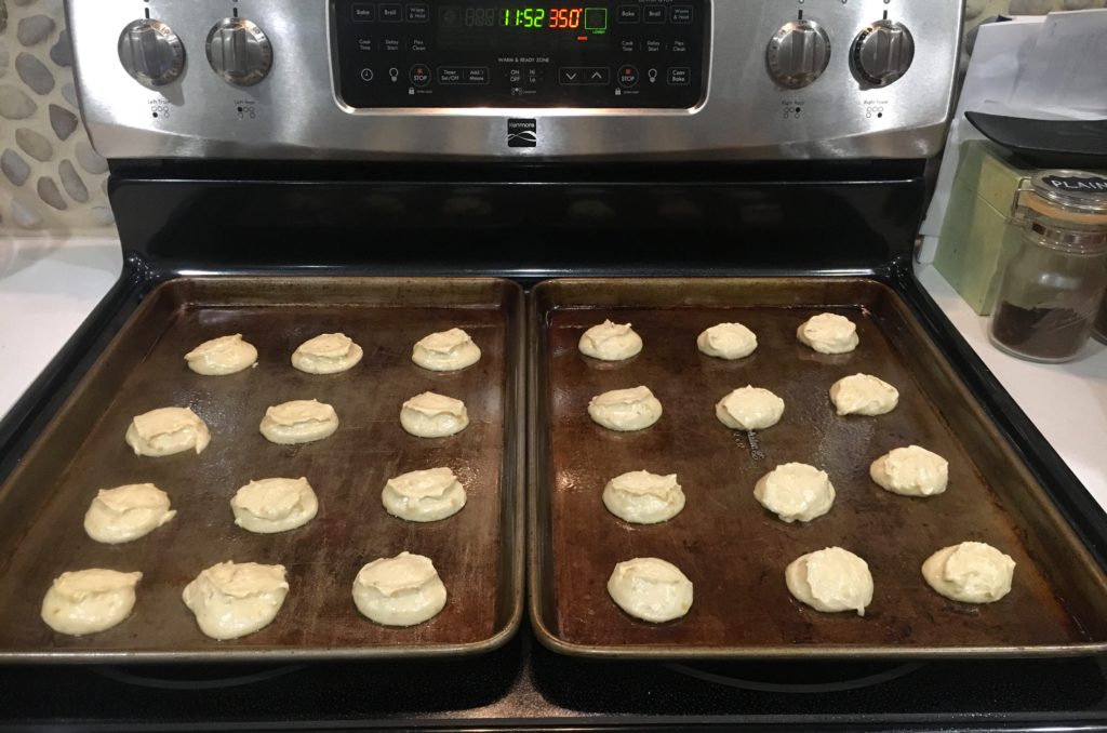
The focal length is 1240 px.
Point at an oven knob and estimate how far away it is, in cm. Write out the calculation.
Pixel: (150, 52)
Endpoints: (128, 26), (176, 79)
Apparent span = √((176 - 128)² + (79 - 26)²) = 72 px
Actual span ≈ 5.7 cm
Distance from the camera = focal length × actual span / apparent span = 1240 × 5.7 / 72 = 98.2 cm
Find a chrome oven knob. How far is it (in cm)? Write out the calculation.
Pixel: (239, 51)
Endpoints: (217, 24), (261, 80)
Apparent span = √((261 - 217)² + (80 - 24)²) = 71 px
Actual span ≈ 5.6 cm
Distance from the camera = focal length × actual span / apparent span = 1240 × 5.6 / 71 = 97.8 cm
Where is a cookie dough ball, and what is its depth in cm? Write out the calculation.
Pixel: (236, 598)
Endpoints: (189, 609), (287, 585)
Apparent span = √((287 - 189)² + (609 - 585)²) = 101 px
Actual span ≈ 6.7 cm
Distance from the camera = focal length × actual span / apparent span = 1240 × 6.7 / 101 = 82.3 cm
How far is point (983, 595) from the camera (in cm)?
84.7
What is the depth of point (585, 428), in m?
1.010
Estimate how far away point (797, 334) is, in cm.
111.5
